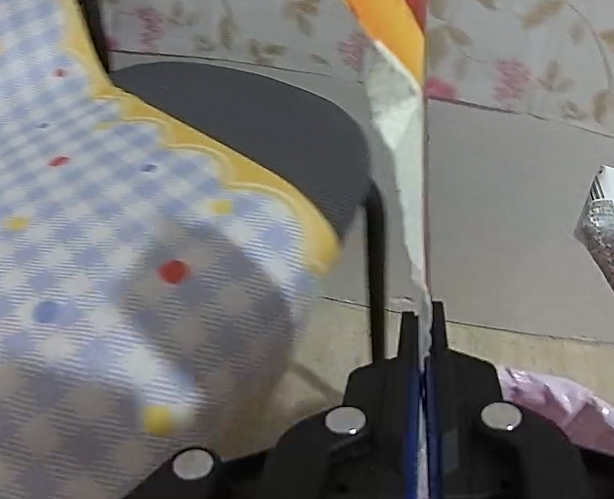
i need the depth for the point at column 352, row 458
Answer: About 76 millimetres.
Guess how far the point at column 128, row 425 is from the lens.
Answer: About 200 millimetres.
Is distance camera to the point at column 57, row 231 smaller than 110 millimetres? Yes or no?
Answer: no
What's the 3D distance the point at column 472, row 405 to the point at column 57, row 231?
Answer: My estimate is 261 millimetres.
